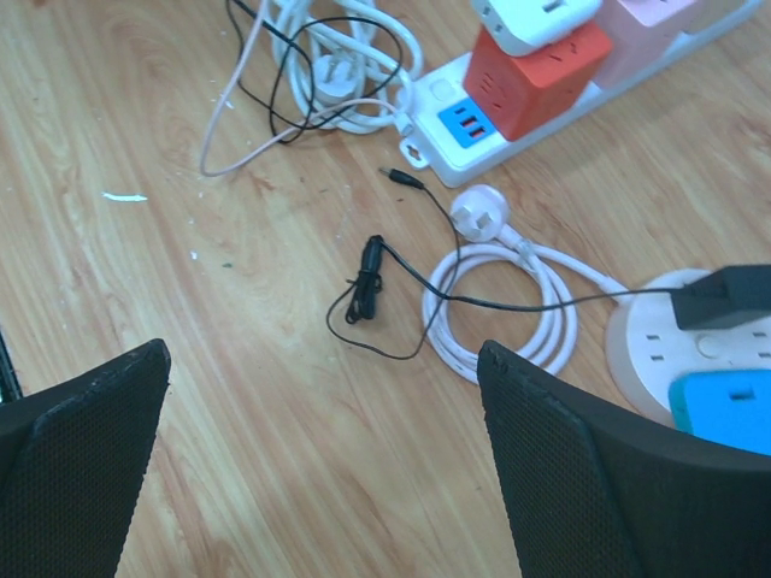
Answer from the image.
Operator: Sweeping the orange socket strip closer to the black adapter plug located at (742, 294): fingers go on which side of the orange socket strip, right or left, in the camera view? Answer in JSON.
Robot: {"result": "left"}
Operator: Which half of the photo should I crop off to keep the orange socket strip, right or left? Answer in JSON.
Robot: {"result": "left"}
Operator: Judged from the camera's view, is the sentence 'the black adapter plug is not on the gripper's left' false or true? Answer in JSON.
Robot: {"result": "true"}
